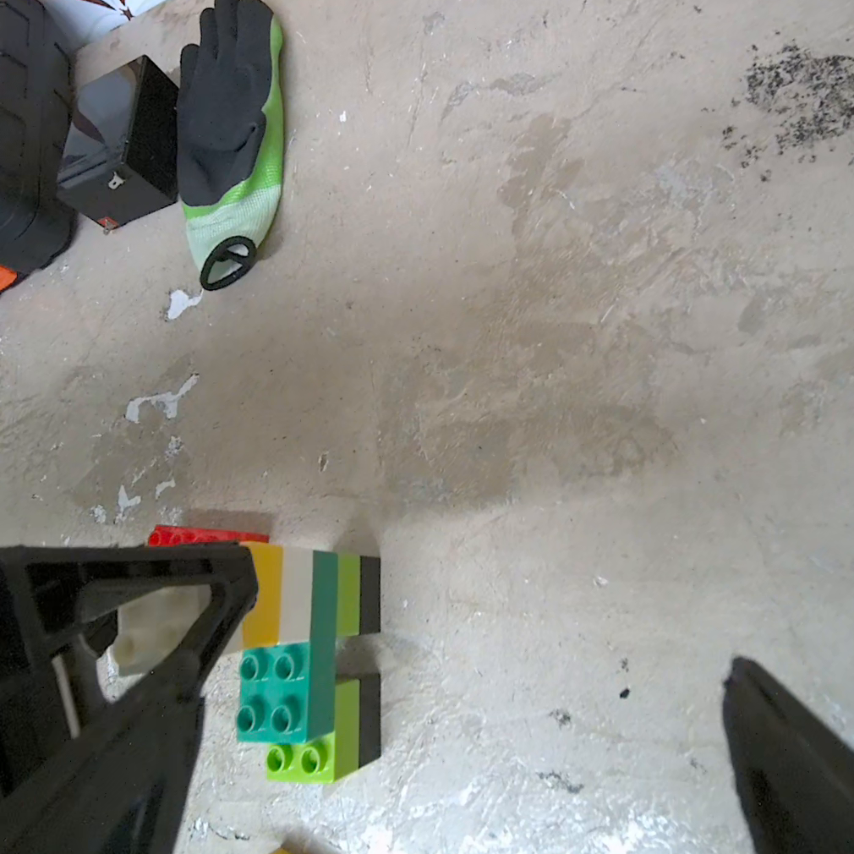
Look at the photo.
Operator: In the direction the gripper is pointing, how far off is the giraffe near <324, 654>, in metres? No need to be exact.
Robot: 0.09 metres
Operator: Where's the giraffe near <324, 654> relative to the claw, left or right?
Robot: Left
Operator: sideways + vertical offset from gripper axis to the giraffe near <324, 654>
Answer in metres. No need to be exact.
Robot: 0.05 metres left, 0.11 metres down
